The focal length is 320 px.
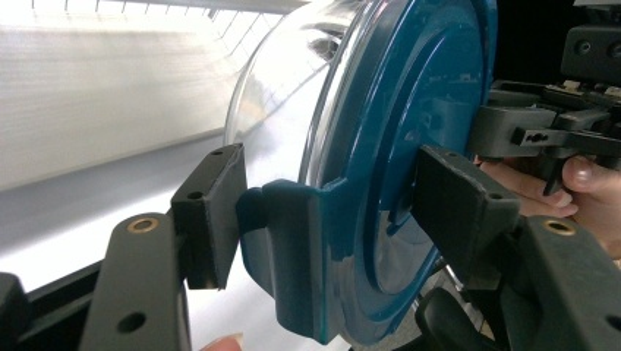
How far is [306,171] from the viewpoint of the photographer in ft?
0.293

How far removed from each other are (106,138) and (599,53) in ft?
1.213

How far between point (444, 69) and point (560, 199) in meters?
0.162

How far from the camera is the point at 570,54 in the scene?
21.0cm

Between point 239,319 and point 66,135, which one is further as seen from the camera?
point 239,319

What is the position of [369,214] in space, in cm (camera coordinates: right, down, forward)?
(1.8, 1.2, 9.6)

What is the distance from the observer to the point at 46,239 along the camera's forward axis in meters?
0.238

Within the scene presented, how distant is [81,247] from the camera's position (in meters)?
0.250

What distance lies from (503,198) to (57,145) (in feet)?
1.005

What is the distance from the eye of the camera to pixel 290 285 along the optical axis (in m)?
0.090

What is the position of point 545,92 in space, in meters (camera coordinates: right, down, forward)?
(0.160, -0.056, 0.214)

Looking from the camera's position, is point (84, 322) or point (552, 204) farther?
point (552, 204)

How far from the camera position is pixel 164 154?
321 millimetres

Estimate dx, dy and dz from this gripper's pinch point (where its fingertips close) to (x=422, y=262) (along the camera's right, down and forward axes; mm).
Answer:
(55, 51, 63)

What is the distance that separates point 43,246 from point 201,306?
0.132 metres

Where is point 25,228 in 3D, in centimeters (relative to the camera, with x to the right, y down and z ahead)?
(-21.1, 3.9, 23.3)

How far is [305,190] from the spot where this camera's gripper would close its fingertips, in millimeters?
32

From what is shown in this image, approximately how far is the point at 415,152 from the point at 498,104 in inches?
5.16

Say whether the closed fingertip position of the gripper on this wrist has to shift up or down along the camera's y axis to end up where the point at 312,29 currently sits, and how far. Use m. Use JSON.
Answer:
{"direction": "up", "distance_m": 0.054}

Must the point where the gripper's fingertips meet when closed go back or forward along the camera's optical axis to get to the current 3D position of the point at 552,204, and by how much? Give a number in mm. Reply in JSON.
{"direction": "forward", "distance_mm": 109}

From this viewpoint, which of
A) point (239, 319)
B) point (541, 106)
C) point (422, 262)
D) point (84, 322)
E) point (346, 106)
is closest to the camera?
point (84, 322)

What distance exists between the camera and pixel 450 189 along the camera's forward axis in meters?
0.092

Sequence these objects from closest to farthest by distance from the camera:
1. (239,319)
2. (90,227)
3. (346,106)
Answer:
(346,106)
(90,227)
(239,319)

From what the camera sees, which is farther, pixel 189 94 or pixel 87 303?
pixel 189 94

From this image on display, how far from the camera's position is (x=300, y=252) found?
0.278ft

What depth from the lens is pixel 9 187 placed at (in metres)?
0.225

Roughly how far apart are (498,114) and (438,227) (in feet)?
0.279
